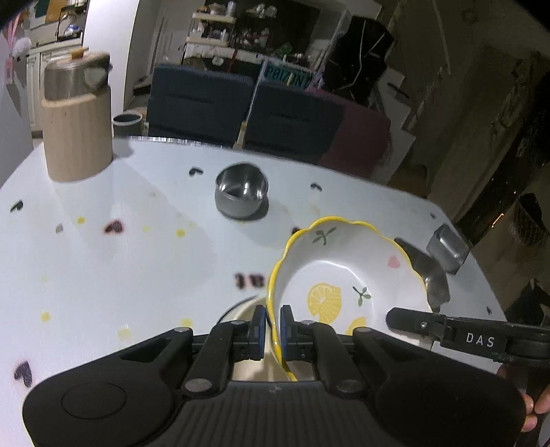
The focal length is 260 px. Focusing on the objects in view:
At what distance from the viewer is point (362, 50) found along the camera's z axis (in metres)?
1.418

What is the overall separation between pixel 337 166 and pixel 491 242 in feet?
5.728

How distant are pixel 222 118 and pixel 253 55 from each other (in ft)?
3.967

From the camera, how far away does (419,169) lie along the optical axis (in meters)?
2.735

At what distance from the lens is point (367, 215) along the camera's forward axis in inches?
21.91

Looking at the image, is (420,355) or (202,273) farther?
(202,273)

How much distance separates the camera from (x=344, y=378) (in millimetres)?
63

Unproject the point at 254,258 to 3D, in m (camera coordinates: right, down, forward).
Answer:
(-0.028, 0.009, 0.376)

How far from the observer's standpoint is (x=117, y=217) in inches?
13.50

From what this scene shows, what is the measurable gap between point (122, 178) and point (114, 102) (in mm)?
1857

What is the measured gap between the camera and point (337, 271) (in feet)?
0.700

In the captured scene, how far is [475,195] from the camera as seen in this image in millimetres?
2117

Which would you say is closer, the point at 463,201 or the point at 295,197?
the point at 295,197

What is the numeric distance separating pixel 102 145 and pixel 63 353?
36.6 cm

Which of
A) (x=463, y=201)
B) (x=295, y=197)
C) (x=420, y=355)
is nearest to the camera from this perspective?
(x=420, y=355)

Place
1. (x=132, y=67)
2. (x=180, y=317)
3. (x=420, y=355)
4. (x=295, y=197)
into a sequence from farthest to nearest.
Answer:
(x=132, y=67) → (x=295, y=197) → (x=180, y=317) → (x=420, y=355)

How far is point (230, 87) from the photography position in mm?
756

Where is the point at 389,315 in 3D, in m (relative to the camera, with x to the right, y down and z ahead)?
(0.099, 0.055, 0.200)

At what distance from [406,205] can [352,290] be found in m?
0.581

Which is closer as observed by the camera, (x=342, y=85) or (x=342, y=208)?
(x=342, y=208)

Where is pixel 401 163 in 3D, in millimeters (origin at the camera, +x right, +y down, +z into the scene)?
(1503, -1036, 2615)

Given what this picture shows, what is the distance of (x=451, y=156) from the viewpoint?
7.696 ft

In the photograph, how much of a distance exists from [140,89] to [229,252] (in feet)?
7.329
